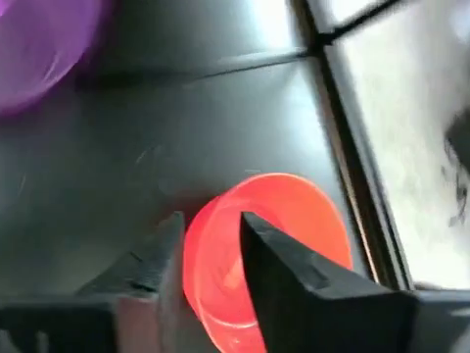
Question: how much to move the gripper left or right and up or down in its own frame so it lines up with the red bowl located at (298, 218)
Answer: To line the gripper up with the red bowl located at (298, 218) in its own frame, it should move 6.4 centimeters right and 4.6 centimeters down.

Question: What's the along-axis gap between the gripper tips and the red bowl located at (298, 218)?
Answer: 9.8 centimeters ahead.

